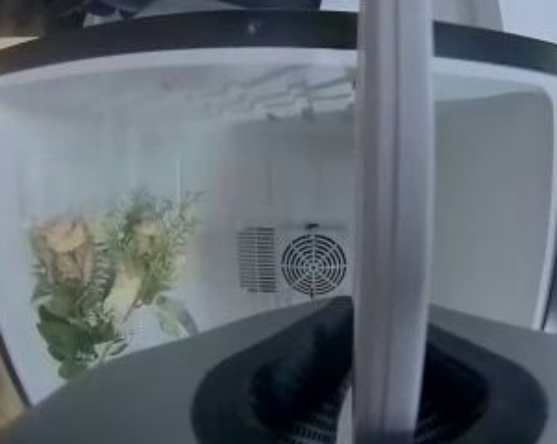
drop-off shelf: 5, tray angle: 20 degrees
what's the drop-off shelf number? 5
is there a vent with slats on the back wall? yes, there's a slatted vent on the back wall.
Please tell me the depth of the spot at (259, 265) as seen from the camera. I need it in centimeters. Digits only. 36.9
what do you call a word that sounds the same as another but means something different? it's called a homophone.
The round fan grille @ (311, 265) closer than 70 cm to the lens? (Y/N) Y
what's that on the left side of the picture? it's a bunch of flowers with some greenery.
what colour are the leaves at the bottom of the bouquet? dark green
Need the closer of the spot at (420, 117) and the spot at (123, 158) to the camera. spot at (420, 117)
